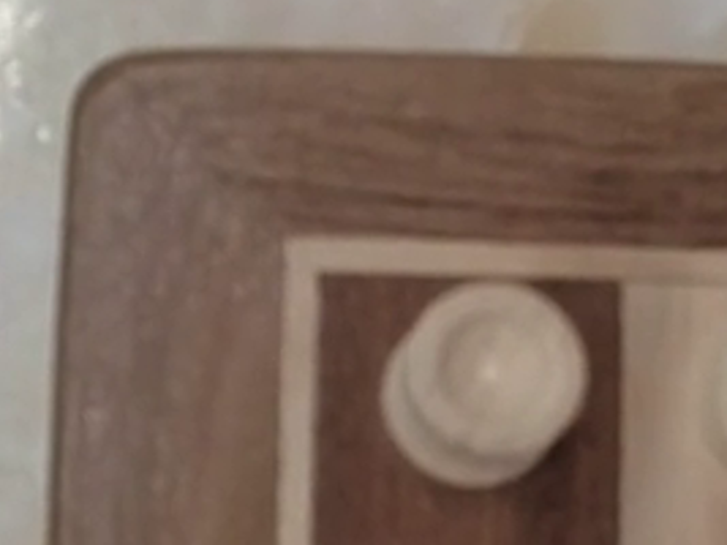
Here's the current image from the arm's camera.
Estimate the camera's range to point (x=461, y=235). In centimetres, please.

Approximately 13.6 centimetres.

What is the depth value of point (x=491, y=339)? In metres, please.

Approximately 0.104 metres.

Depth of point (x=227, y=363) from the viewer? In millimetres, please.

Approximately 134 millimetres.

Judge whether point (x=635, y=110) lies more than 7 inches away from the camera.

Nope.

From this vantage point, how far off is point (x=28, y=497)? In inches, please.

Approximately 6.1 inches.

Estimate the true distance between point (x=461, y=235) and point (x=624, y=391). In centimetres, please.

Approximately 2.2 centimetres.

